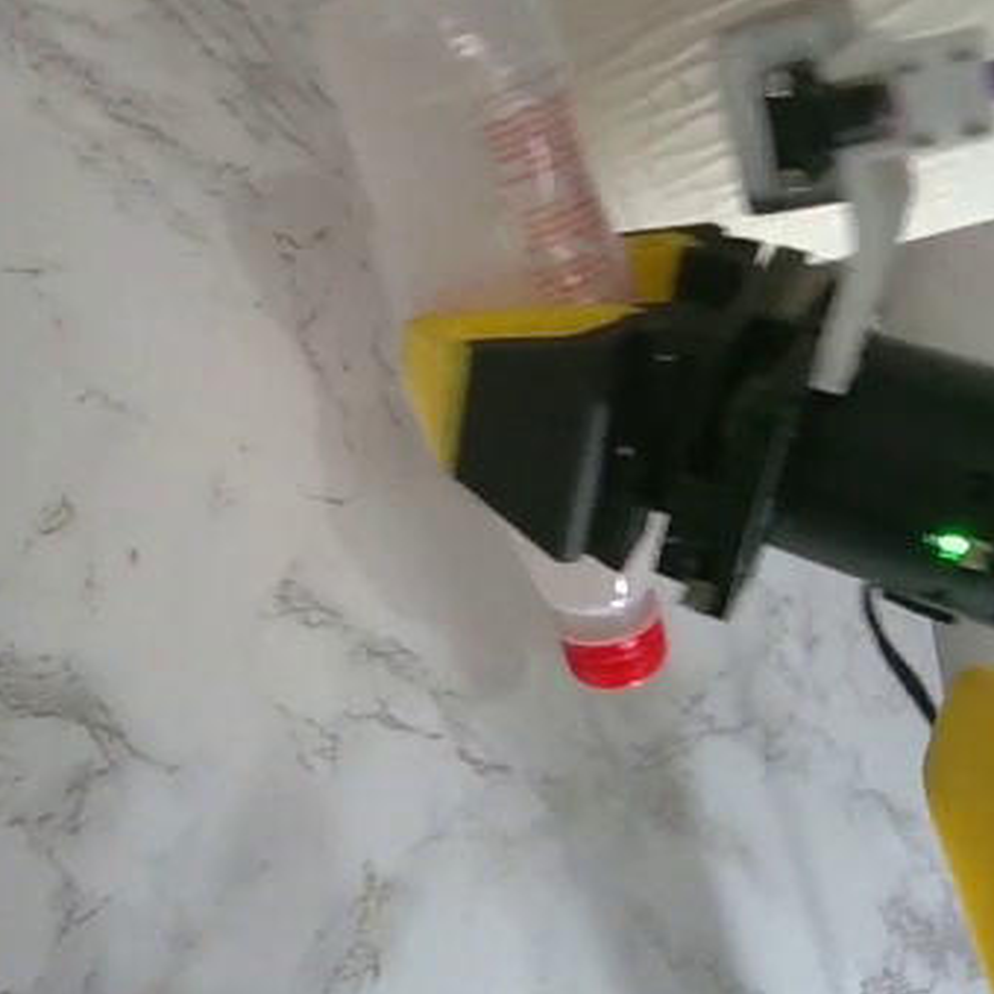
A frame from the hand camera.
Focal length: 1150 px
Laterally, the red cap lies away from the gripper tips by 3.0 in right.
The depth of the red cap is 12.8 in.
